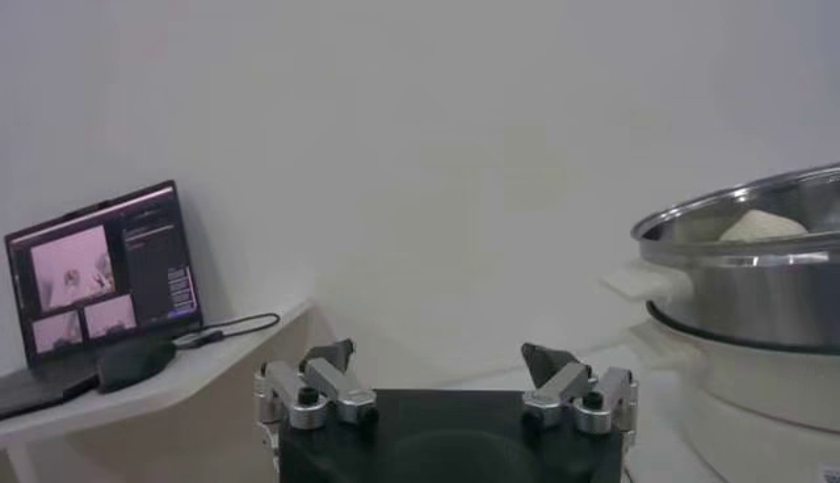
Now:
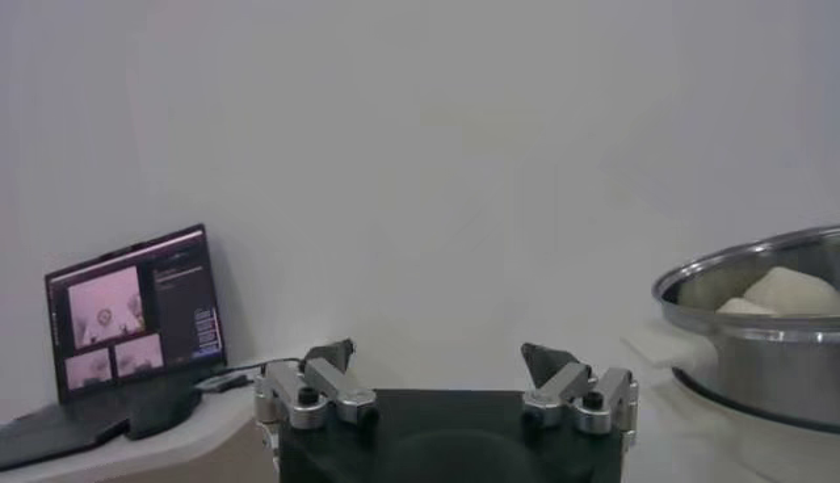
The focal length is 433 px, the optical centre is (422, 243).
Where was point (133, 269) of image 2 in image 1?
[100, 229]
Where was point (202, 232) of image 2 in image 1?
[173, 189]
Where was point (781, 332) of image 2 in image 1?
[755, 258]
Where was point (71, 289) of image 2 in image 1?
[34, 250]
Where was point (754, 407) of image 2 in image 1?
[726, 335]
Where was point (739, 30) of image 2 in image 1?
out of view
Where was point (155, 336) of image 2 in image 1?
[127, 297]
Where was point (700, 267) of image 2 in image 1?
[679, 212]
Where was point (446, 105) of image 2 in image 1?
[425, 54]
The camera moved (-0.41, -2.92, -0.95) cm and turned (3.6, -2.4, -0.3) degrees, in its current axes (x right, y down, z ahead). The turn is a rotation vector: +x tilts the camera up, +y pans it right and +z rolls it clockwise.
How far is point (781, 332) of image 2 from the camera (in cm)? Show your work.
In image 1: (755, 258)
Lens distortion: small
With the camera's turn undone = (755, 258) rotated by (-3.6, 2.4, 0.3) degrees = (786, 288)
Parallax in y = 288 - 332 = -44 px
Pixels from centre = 288 - 243 = 45 px
Depth = (focal length * move down - pixels from centre * move ahead) / parallax = (433 * (-2.92) - 45 * (-0.95)) / (-44) = (-1264.36 - (-42.75)) / (-44) = -1221.61 / (-44) = 27.8 cm
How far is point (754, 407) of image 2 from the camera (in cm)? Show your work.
In image 1: (726, 335)
Lens distortion: small
With the camera's turn undone = (726, 335) rotated by (-3.6, 2.4, 0.3) degrees = (759, 369)
Parallax in y = 369 - 407 = -38 px
Pixels from centre = 369 - 243 = 126 px
Depth = (focal length * move down - pixels from centre * move ahead) / parallax = (433 * (-2.92) - 126 * (-0.95)) / (-38) = (-1264.36 - (-119.7)) / (-38) = -1144.66 / (-38) = 30.1 cm
